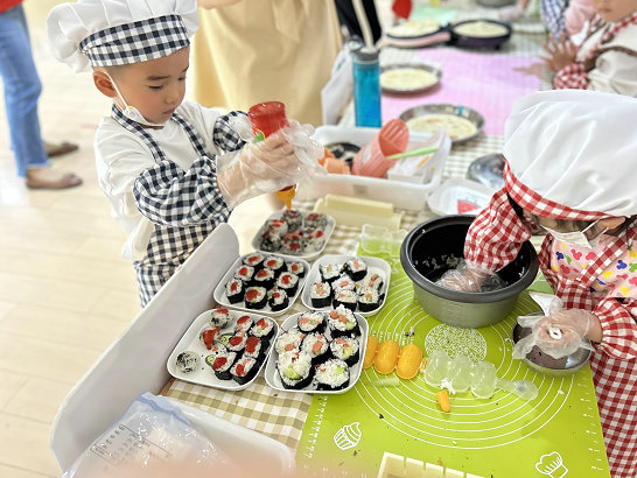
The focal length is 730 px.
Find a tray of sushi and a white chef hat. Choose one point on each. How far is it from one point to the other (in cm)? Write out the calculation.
Tray of sushi: pixel (224, 349), depth ≈ 120.7 cm
White chef hat: pixel (596, 150), depth ≈ 97.8 cm
Difference in the image plane ≈ 62.2 cm
Depth difference = 120.7 − 97.8 = 22.9 cm
Distance = √(difference in the image plane² + depth difference²) = √(62.2² + 22.9²) = 66.3 cm
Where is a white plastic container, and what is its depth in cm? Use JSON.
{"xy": [369, 183], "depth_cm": 155.7}
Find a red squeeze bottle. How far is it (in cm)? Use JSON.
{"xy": [267, 127], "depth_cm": 122.2}
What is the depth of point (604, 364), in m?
1.208
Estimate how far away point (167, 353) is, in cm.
119.9
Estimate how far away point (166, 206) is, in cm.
118.1
